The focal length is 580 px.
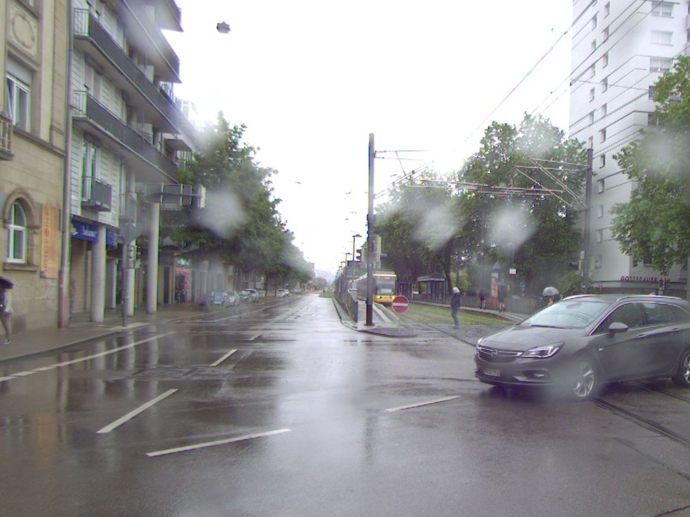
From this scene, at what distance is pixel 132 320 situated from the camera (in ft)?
79.5

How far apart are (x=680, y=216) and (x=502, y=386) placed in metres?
39.8

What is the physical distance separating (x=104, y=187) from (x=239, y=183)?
17.8m

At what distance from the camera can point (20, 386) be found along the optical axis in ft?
59.7

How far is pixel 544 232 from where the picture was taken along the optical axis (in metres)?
62.2

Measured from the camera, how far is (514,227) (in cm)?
6132

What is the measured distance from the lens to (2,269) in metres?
17.4

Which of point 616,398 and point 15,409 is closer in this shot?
point 616,398

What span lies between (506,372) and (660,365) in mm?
2654

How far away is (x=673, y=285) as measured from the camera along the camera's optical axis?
56.5 meters

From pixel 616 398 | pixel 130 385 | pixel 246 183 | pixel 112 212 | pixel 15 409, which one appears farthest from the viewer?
pixel 246 183

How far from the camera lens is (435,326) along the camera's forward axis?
64.2 ft

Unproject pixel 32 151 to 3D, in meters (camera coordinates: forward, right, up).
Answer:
(19.05, -9.34, 3.07)

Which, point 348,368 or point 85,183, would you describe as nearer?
point 348,368

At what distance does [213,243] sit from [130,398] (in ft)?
68.2

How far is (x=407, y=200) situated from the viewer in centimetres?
7827

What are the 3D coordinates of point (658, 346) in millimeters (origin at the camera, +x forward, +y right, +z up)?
(8654, 4995, -1348)

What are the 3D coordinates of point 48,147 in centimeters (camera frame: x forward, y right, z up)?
(1997, -932, 334)

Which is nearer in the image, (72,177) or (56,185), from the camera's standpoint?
(56,185)

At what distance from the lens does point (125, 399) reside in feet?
78.1

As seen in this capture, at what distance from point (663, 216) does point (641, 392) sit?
39625 millimetres

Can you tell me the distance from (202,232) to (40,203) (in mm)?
21947

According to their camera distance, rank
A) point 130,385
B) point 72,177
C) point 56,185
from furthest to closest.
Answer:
1. point 130,385
2. point 72,177
3. point 56,185
